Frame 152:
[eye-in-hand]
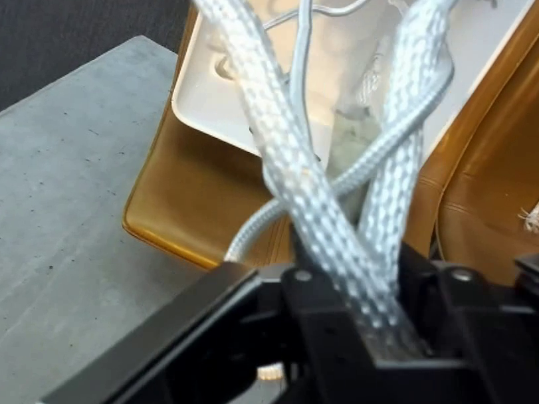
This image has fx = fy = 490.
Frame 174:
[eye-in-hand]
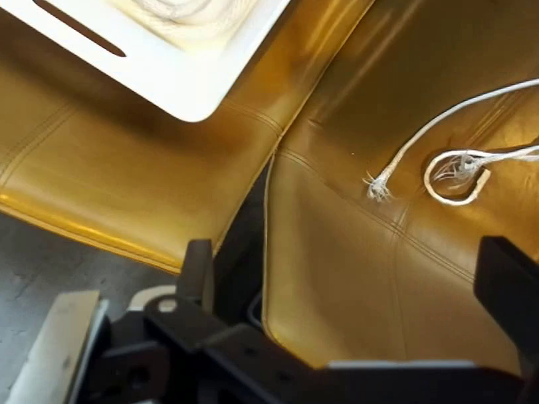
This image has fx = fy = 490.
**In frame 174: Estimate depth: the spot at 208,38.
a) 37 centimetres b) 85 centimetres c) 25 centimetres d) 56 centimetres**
d

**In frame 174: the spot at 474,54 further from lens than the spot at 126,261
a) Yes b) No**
b

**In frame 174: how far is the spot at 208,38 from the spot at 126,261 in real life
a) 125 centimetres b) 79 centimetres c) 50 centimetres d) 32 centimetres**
d

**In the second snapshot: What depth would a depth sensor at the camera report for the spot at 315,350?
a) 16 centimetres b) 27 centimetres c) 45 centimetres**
c

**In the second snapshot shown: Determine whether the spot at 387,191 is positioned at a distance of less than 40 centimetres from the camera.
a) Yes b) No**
b

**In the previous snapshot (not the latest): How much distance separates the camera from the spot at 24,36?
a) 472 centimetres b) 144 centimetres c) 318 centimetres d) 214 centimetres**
b

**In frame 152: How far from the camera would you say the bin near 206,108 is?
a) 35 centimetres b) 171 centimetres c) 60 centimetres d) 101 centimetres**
c

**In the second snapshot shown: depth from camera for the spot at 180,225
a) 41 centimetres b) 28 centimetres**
a

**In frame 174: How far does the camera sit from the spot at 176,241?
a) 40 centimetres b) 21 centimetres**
a

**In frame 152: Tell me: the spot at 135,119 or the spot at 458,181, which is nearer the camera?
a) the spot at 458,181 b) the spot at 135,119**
a

